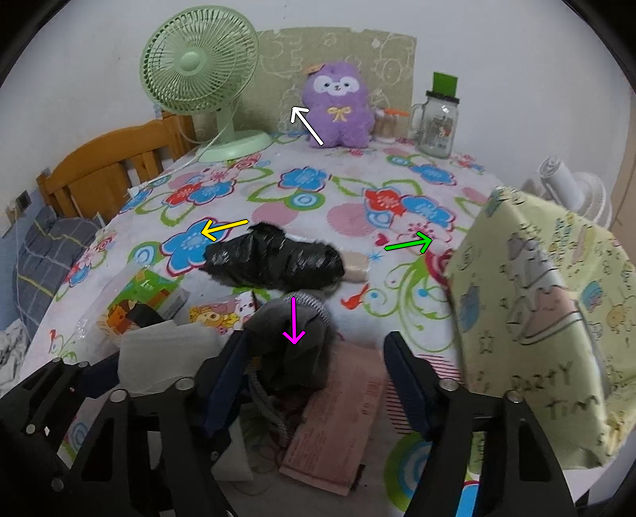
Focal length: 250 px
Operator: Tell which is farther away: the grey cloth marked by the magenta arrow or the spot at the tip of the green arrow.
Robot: The spot at the tip of the green arrow
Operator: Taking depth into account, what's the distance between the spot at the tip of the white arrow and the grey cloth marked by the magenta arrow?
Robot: 58.4 cm
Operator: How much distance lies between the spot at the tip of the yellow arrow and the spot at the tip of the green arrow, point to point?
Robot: 24.7 cm
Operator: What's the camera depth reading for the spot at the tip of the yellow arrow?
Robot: 25.4 cm
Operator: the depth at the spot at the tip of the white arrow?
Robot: 50.0 cm
